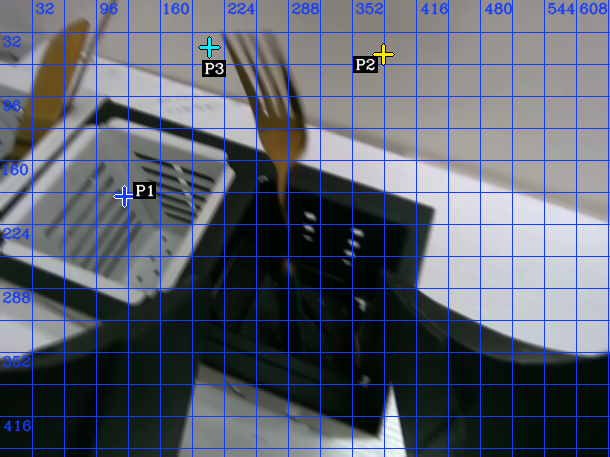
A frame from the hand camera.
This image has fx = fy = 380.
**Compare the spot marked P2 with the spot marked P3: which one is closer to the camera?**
spot marked P2

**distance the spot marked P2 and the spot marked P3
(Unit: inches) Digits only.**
6.5

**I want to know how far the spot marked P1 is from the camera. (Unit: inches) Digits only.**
9.3

